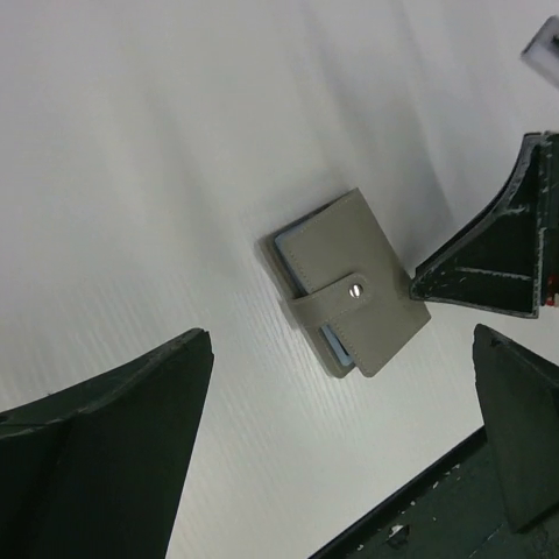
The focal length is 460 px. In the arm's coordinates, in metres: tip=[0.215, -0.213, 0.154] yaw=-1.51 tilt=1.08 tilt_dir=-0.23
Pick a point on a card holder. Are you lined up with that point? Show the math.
Card holder: at (342, 276)
Spot straight below the gripper: (231, 341)
Offset right in the picture ≈ 0.066 m
Offset up in the picture ≈ 0.041 m
Picture right, in the arm's axes = (cos(yaw), sin(yaw)) = (cos(-1.51), sin(-1.51)) = (0.061, -0.998)
Picture up, in the arm's axes = (-sin(yaw), cos(yaw)) = (0.998, 0.061)
Move = offset right * picture right + offset up * picture up = 0.066 * (0.061, -0.998) + 0.041 * (0.998, 0.061) = (0.045, -0.063) m
Goal = tip + move = (0.215, -0.213) + (0.045, -0.063) = (0.260, -0.276) m
Length of the move = sqrt(0.045^2 + (-0.063)^2) = 0.077 m
Lined up (within 0.02 m)? 0.077 >= 0.02, so no
